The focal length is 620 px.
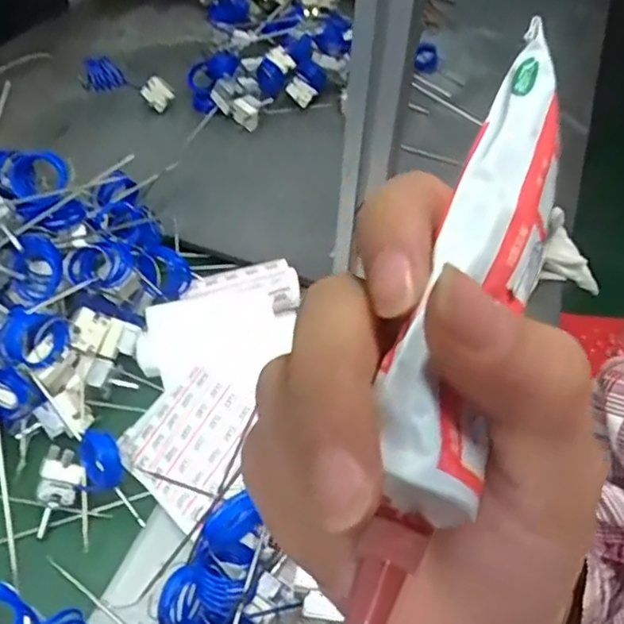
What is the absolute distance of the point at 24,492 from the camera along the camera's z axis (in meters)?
0.48

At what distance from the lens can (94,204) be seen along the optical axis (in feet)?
2.11

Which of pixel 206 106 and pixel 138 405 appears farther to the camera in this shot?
pixel 206 106

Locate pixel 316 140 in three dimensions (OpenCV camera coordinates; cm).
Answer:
(0.6, -23.1, 83.4)

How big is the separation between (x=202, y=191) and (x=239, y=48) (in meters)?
0.25

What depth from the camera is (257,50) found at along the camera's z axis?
923 mm

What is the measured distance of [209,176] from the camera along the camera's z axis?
0.82m

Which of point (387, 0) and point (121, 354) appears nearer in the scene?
point (387, 0)

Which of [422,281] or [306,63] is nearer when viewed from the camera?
[422,281]

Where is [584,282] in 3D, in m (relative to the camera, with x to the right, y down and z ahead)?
(0.292, -0.032, 0.660)

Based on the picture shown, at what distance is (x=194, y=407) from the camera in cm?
49.8

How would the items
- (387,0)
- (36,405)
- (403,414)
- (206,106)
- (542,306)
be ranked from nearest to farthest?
(403,414) < (387,0) < (36,405) < (542,306) < (206,106)

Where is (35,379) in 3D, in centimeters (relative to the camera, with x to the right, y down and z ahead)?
(-22.3, 5.4, 49.6)

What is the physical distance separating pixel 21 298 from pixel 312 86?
49.2 centimetres

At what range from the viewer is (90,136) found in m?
0.81

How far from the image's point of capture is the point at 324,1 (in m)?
1.03

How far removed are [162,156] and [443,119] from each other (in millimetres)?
391

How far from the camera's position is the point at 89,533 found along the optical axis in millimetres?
472

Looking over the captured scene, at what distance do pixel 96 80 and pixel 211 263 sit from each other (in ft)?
1.13

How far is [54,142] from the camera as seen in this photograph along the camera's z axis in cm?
81.5

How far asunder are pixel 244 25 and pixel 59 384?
2.197ft

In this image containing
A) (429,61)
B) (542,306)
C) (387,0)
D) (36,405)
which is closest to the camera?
(387,0)

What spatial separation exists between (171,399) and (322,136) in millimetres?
473
